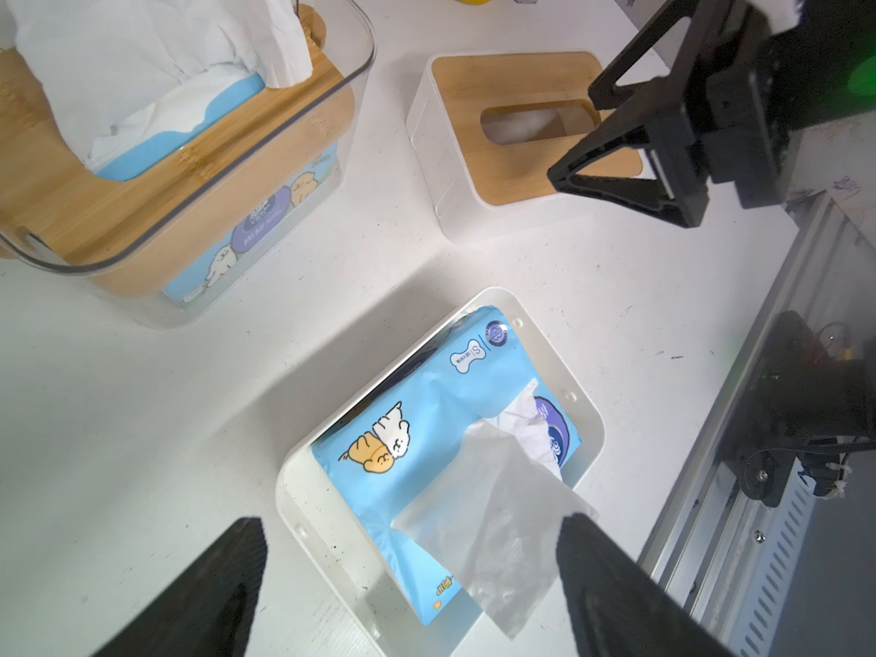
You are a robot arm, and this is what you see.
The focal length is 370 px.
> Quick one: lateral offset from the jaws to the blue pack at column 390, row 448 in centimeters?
left: 1.2
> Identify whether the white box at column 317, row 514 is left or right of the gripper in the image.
left
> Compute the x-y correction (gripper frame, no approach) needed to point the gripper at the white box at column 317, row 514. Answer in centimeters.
left: 6.1; down: 11.7
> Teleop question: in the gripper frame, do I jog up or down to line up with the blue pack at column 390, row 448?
down
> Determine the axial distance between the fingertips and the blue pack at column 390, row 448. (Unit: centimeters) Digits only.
7.8
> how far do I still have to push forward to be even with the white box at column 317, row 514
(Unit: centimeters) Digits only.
9.5
